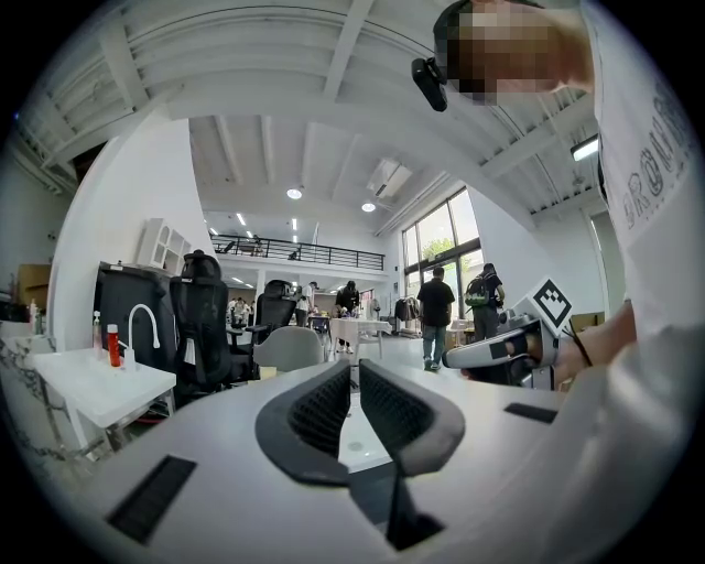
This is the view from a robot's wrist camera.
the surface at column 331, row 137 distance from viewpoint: 392cm
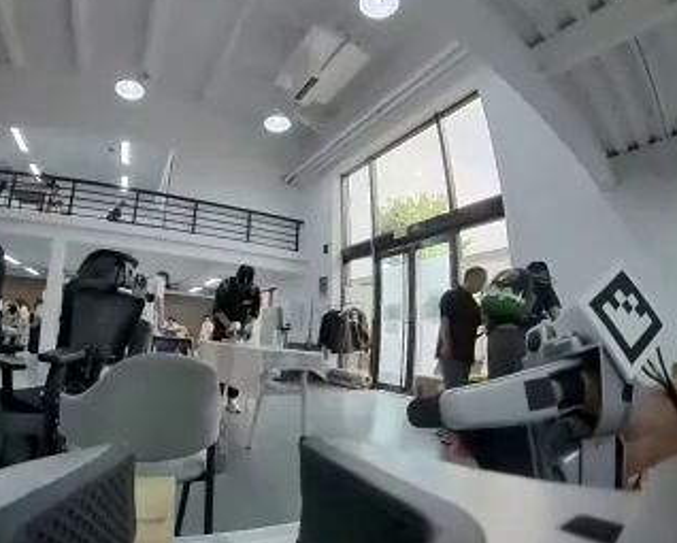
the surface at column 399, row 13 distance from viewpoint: 433cm
